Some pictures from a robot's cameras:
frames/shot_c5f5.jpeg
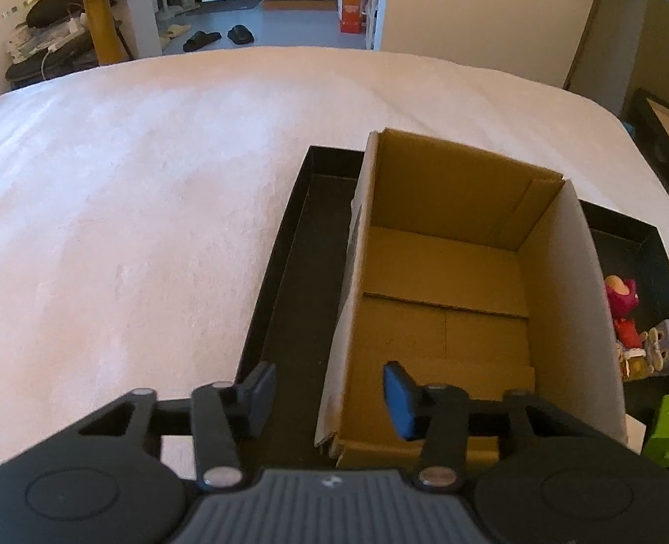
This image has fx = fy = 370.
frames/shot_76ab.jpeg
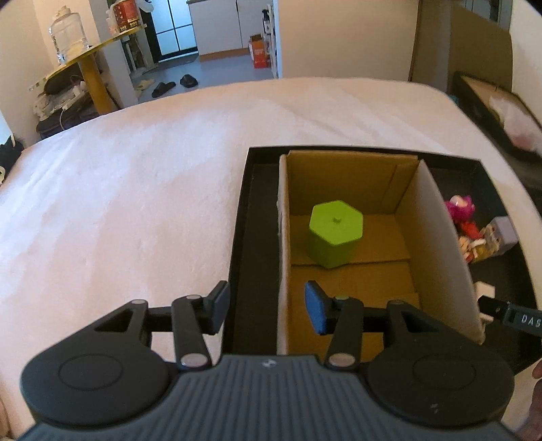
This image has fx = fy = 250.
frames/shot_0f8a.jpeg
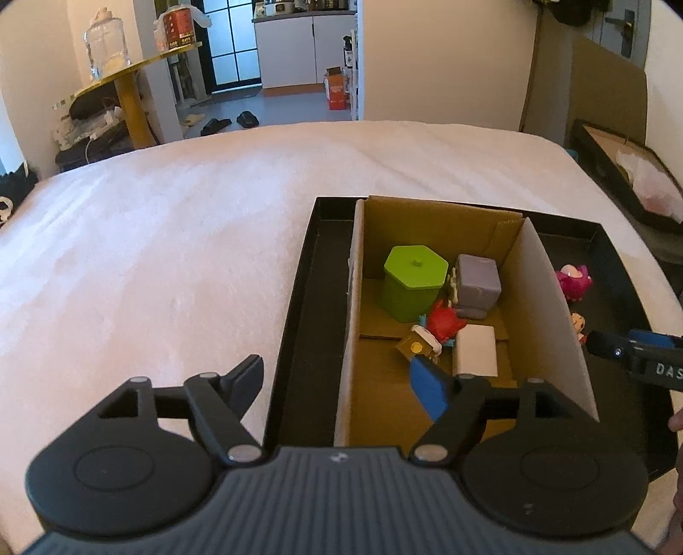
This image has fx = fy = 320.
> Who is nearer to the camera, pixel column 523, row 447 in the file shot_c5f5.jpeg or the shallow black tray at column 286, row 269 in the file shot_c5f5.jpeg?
Pixel column 523, row 447 in the file shot_c5f5.jpeg.
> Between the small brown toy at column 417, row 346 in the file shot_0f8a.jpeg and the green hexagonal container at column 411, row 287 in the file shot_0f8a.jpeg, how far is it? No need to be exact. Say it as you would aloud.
Five centimetres.
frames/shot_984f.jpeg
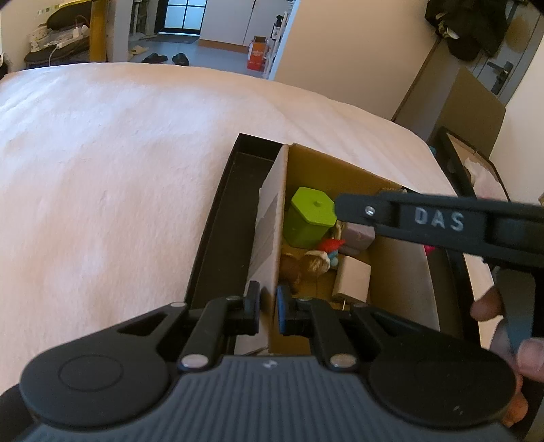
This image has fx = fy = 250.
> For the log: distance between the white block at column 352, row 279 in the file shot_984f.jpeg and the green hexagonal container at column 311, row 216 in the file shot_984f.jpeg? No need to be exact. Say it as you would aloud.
Eight centimetres.
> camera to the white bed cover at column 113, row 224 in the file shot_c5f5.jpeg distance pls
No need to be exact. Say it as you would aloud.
Thirty-three centimetres.
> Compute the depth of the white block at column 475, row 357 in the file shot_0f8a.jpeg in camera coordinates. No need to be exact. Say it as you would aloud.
Twenty-four centimetres.
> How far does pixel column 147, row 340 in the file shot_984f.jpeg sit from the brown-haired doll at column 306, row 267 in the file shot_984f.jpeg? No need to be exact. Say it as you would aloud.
Twenty-one centimetres.
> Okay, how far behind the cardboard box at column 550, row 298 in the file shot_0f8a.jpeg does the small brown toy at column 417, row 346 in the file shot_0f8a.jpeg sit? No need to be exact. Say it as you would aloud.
Five centimetres.
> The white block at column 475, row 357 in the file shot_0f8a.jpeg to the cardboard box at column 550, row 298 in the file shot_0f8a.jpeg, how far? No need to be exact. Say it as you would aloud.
Eight centimetres.
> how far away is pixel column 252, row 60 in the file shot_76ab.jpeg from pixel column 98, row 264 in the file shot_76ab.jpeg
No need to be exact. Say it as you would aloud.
Two hundred forty-one centimetres.
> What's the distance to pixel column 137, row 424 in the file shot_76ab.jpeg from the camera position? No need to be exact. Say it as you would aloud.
Three centimetres.
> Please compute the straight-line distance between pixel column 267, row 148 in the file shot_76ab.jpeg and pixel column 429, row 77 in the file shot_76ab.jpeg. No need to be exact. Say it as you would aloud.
One hundred fifty-four centimetres.
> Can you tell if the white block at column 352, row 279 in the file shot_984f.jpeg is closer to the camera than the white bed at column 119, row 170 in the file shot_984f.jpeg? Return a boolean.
True
